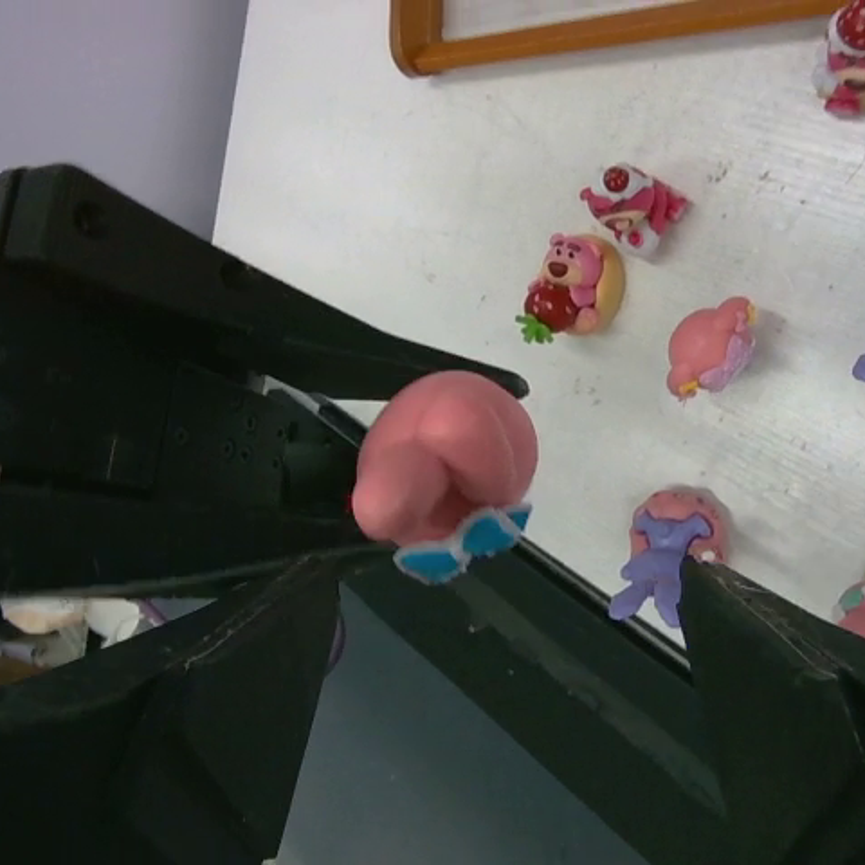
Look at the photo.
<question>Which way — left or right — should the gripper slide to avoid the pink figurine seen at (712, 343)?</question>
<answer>Left.</answer>
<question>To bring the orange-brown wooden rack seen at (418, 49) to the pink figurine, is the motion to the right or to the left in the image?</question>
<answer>Right.</answer>
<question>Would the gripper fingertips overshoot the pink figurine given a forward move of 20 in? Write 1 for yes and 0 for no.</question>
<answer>1</answer>
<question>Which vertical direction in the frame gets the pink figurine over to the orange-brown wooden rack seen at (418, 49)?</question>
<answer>Up.</answer>
